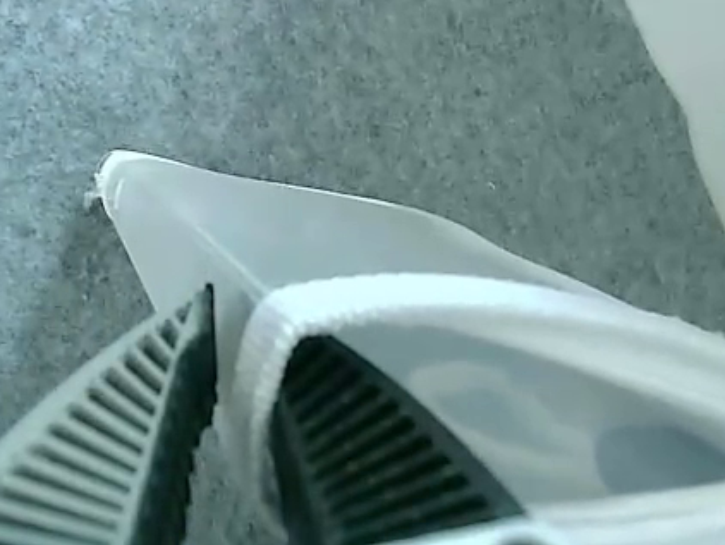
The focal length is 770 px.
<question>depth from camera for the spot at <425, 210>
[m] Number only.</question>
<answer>0.359</answer>
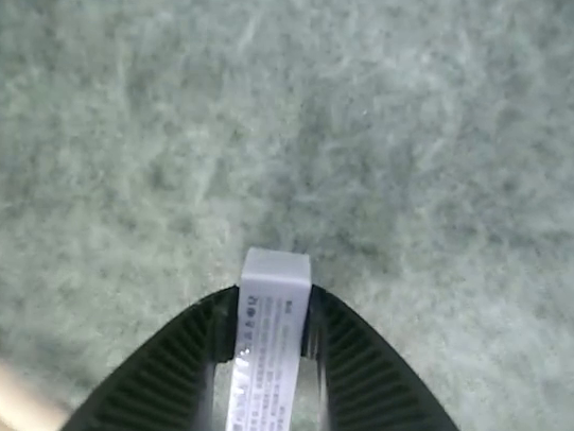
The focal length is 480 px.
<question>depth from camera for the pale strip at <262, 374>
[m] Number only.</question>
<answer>0.122</answer>
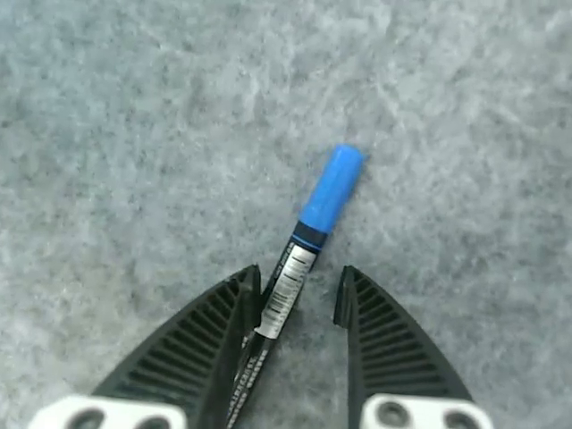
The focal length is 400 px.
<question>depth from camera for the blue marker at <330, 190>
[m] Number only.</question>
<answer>0.114</answer>
